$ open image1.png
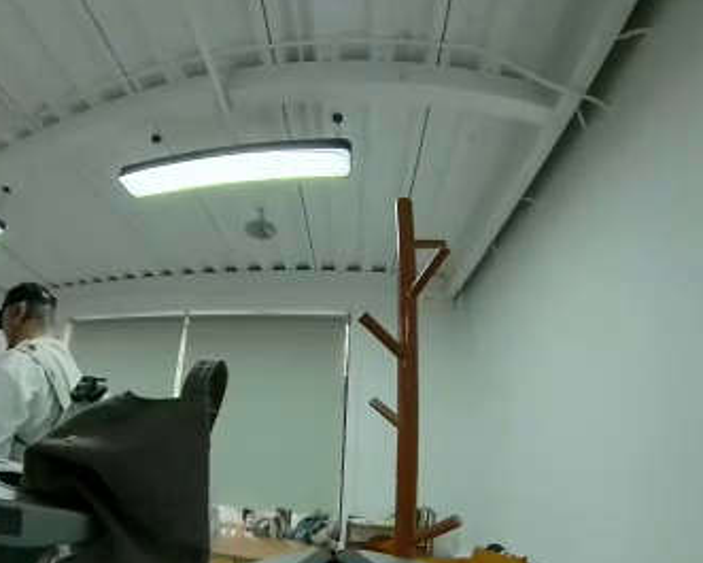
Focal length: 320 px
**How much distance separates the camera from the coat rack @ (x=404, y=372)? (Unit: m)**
approximately 0.47 m

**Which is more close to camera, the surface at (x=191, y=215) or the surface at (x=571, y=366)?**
the surface at (x=571, y=366)

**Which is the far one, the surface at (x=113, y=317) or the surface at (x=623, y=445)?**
the surface at (x=113, y=317)

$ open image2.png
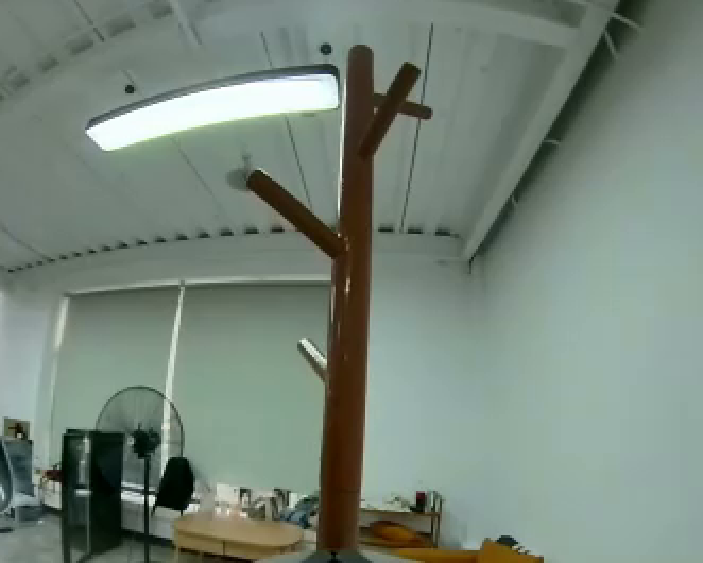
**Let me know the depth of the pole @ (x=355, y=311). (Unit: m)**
approximately 0.25 m

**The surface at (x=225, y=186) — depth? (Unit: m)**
approximately 2.29 m

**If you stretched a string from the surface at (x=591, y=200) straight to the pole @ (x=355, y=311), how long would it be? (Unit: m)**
approximately 1.52 m

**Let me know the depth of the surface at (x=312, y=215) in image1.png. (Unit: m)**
approximately 2.40 m

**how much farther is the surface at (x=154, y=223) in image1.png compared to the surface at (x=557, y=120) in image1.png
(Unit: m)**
approximately 1.01 m

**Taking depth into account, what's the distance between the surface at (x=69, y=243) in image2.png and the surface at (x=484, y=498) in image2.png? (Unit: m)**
approximately 4.35 m

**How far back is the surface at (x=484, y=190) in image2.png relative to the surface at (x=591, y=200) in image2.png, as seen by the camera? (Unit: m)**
approximately 0.88 m

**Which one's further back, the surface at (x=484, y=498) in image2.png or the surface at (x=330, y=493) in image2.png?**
the surface at (x=484, y=498) in image2.png

